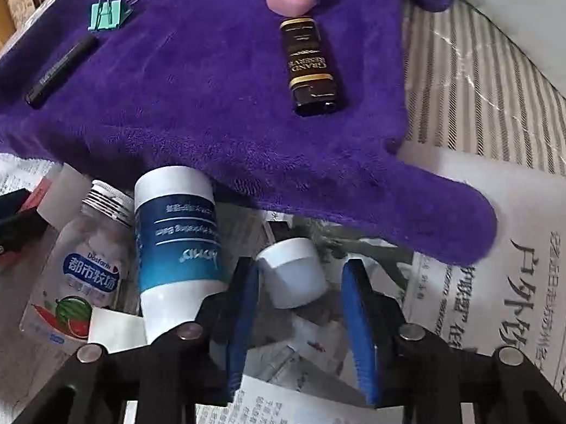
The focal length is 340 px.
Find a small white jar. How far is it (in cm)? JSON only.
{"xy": [294, 270], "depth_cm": 11.5}
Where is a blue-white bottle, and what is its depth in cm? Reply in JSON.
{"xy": [179, 242], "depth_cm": 11.4}
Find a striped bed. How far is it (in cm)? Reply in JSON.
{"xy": [509, 107], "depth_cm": 17.0}
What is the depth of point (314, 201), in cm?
13.1
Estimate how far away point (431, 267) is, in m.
0.131
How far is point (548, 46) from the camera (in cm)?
15.9
